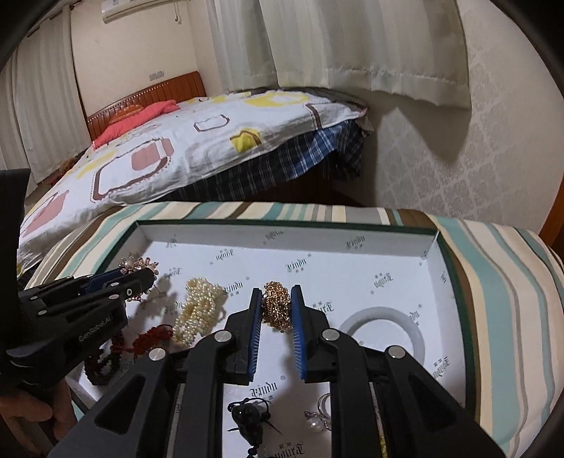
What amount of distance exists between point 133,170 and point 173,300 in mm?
476

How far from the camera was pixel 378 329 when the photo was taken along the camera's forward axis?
0.137m

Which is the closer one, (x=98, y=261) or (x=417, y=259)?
(x=417, y=259)

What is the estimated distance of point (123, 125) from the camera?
1.370 meters

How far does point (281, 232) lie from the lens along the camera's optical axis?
0.193 m

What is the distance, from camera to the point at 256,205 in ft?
1.037

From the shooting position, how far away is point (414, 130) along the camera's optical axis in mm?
519

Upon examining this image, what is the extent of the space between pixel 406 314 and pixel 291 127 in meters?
0.579

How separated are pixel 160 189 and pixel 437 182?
2.694 feet

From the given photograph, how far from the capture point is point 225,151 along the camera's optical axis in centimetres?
51.9

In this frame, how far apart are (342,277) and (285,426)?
12.5 cm

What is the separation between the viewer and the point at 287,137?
573 millimetres

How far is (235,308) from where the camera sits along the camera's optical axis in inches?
6.66

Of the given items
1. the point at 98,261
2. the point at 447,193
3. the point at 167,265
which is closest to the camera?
the point at 167,265

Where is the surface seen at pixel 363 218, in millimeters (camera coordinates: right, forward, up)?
(113, 257, 29)

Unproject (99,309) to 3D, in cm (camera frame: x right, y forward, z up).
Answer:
(-9.4, 8.3, -3.6)

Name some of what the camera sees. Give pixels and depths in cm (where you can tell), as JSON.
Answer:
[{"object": "cream pearl strand", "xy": [199, 310]}, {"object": "black pendant", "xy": [247, 419], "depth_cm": 9.6}, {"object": "bed", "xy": [176, 152], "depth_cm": 51.2}, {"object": "shallow white-lined box", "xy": [432, 268], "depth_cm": 15.4}, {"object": "white bangle", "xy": [382, 314]}]

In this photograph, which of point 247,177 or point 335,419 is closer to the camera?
point 335,419
